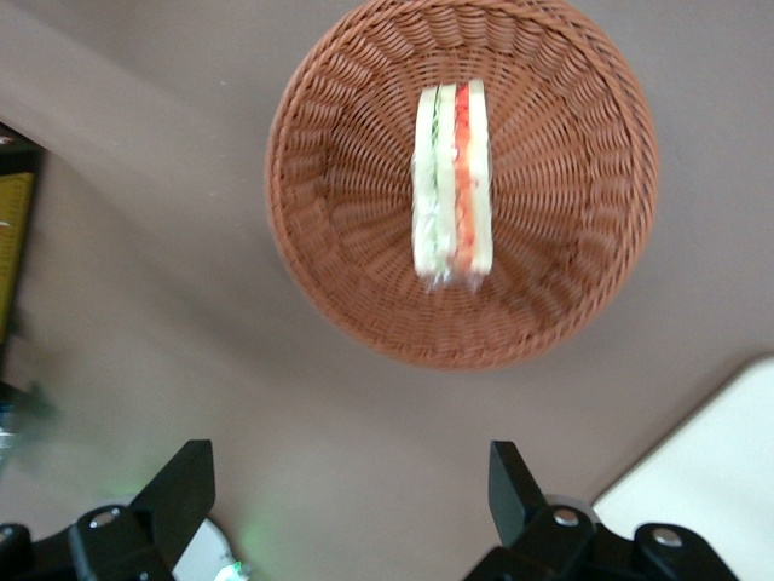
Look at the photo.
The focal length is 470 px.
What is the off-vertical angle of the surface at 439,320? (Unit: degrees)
42
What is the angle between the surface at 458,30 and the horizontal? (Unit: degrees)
55
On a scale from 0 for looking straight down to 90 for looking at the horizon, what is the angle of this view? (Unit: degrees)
24
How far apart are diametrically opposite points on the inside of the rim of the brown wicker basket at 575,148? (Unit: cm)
27.5
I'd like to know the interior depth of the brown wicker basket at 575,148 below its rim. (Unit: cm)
4.5
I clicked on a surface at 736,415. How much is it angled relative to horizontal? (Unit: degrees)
1
